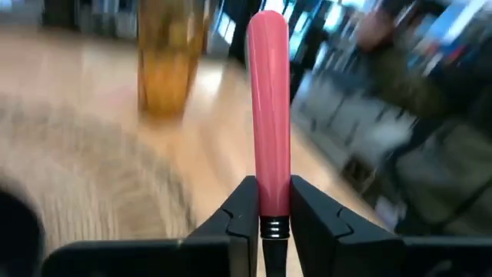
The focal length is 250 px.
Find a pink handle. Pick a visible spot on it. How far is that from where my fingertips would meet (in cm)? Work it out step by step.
Where the fingertips would meet: pixel (271, 184), depth ≈ 11.0 cm
Pink handle: pixel (267, 29), depth ≈ 9.4 cm
Ahead = object depth − fingertip depth = 9.4 − 11.0 = -1.6 cm
Right of the fingertips ≈ -0.3 cm
Down from the fingertips ≈ -6.1 cm
Total distance = √(ahead² + right² + down²) = √((-1.6)² + (-0.3)² + (-6.1)²) = 6.3 cm
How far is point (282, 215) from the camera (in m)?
0.093
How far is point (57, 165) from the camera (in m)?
0.235
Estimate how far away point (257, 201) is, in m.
0.090
